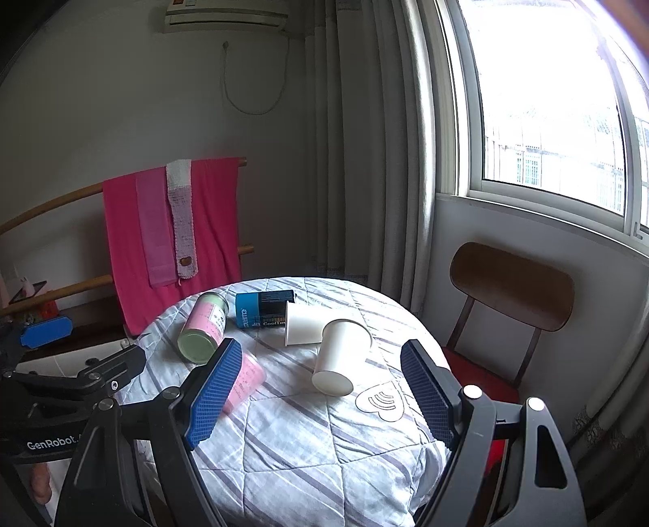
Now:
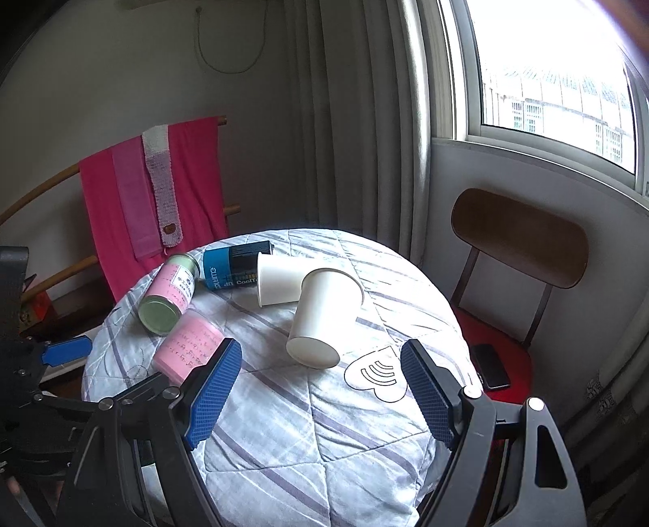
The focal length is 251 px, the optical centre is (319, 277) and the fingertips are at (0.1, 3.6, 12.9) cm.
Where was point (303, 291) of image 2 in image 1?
[325, 336]
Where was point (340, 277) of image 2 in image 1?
[354, 326]
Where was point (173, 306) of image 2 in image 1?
[212, 340]
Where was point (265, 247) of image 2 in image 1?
[289, 296]
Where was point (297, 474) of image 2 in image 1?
[320, 472]
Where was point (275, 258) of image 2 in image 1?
[299, 307]
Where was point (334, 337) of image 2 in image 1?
[349, 372]
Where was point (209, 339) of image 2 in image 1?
[251, 370]
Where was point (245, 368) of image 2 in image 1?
[274, 394]
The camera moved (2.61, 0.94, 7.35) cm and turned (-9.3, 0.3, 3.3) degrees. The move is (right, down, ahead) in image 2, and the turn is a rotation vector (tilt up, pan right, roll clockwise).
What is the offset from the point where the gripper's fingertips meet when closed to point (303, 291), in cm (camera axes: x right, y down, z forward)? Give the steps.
Same point in image 1: (325, 336)
Lens distortion: small
Without the rotation = (325, 336) rotated by (9.3, -0.3, -3.3) degrees = (326, 294)
Parallax in x = 326 − 303 = 23 px
Pixels from centre = 326 − 319 = 7 px
Depth = (focal length × move right − pixels from centre × move ahead) ÷ parallax = (251 × 2.61 − 7 × 7.35) ÷ 23 = (655.11 − 51.45) ÷ 23 = 603.66 ÷ 23 = 26.2 cm
Right of the camera = (x − centre x) × depth ÷ focal length = (303 − 319) × 26.2 ÷ 251 = -1.7 cm
Down from the camera = (y − centre y) × depth ÷ focal length = (291 − 277) × 26.2 ÷ 251 = 1.5 cm
Offset = (right, down, depth) − fingertips = (-1.7, 1.5, 26.2) − (0.1, 3.6, 12.9) = (-1.8, -2.1, 13.3) cm
Between the fingers? no
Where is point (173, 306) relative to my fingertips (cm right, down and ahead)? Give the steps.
Same point in image 1: (212, 340)
Lens distortion: too large to triangulate
Depth ≈ 27.2 cm
Right of the camera ≈ -18.2 cm
Down from the camera ≈ 3.6 cm
Offset = (right, down, depth) − fingertips = (-18.2, 3.6, 27.2) − (0.1, 3.6, 12.9) = (-18.3, 0.0, 14.3) cm
Between the fingers? no
